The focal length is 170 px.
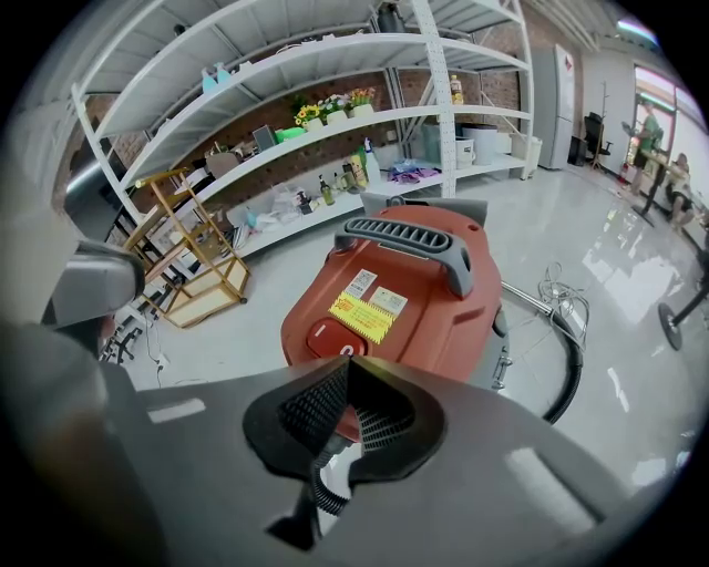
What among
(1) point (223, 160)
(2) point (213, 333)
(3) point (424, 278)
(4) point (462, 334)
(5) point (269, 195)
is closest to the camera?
(4) point (462, 334)

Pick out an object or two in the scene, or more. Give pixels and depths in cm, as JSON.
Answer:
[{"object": "grey slotted handle", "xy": [410, 238], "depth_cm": 13.2}, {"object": "red power switch", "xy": [330, 338], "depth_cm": 14.0}]

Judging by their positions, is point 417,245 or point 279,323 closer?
point 417,245

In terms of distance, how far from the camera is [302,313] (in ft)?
0.539

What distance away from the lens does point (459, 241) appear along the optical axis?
116 millimetres

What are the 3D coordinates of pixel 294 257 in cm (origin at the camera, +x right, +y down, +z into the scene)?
(-35.9, -16.1, 100.5)

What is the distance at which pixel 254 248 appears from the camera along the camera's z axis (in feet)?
3.122

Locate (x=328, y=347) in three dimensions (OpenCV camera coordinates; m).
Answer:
(-0.020, 0.055, 0.139)

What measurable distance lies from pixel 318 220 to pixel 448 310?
940mm

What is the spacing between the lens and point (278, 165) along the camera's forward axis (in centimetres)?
113.4

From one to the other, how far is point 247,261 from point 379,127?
59.16 inches

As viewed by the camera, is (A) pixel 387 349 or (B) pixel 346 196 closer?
(A) pixel 387 349

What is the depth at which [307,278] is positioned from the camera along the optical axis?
2.805 ft

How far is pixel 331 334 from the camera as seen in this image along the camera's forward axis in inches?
5.57

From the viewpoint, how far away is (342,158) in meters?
1.195

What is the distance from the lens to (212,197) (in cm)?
114.0

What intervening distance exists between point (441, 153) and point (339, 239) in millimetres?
1080

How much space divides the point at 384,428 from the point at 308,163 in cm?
156.7
